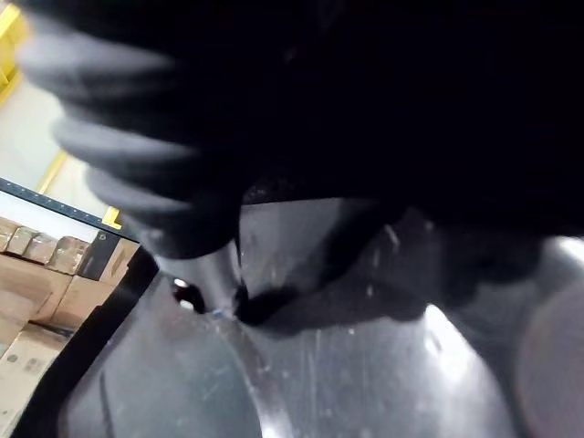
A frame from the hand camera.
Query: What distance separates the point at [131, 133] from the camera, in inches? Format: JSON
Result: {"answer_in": 2.4}
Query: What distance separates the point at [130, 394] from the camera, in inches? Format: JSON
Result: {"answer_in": 5.1}
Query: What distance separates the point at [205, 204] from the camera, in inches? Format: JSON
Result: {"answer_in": 2.9}
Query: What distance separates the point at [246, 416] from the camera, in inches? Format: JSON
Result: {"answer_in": 3.5}
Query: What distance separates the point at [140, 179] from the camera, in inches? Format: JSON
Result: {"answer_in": 2.6}
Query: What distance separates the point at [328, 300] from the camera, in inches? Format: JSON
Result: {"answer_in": 3.5}
